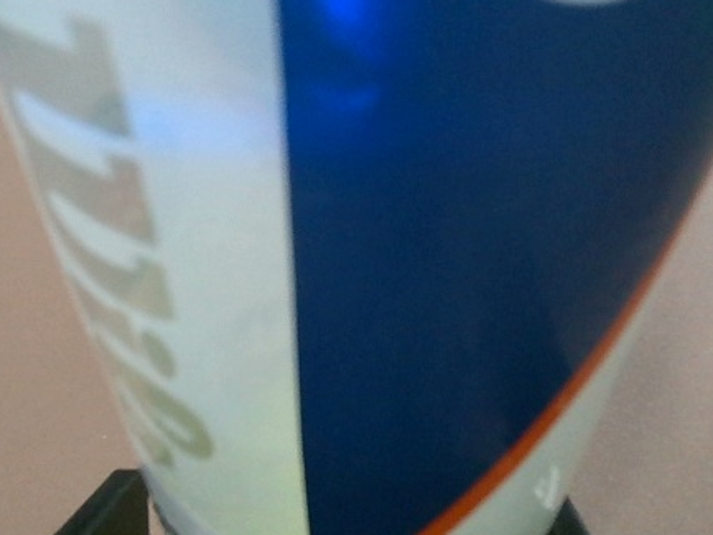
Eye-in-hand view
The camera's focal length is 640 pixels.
Which is closer to the camera if you compare point (274, 491) and point (333, 305)?
Of point (274, 491) and point (333, 305), the camera is closer to point (333, 305).

In three-dimensional space, how far apart are point (153, 17) and the can at (389, 234)?
distance from point (153, 17) to the can at (389, 234) is roughly 2.7cm

Please determine whether point (177, 298) is closer to the camera than point (37, 379). True or false?
True

the camera and point (282, 191) less than 10cm apart? True or false?
True

please estimate depth for the can at (389, 234)
In camera coordinates, the can at (389, 234) has a depth of 5.6cm.

Estimate how far from the lens point (583, 381) is.
Point (583, 381) is at a depth of 7.6cm.

Depth of point (153, 17) from the viewer?
From where the picture was taken, point (153, 17) is about 5.4cm away.

